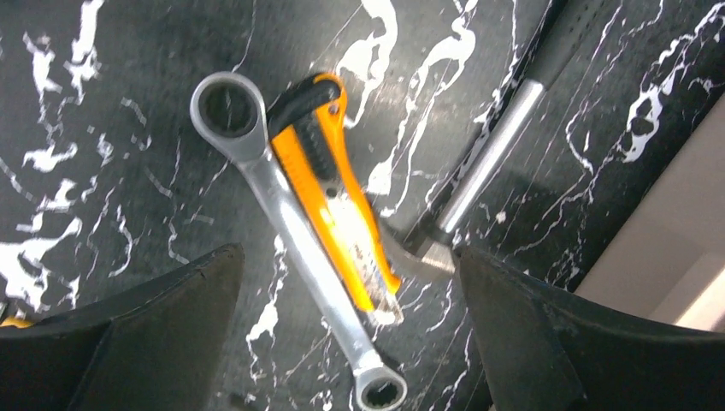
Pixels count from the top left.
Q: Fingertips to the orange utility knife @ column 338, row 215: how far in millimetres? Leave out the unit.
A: 41
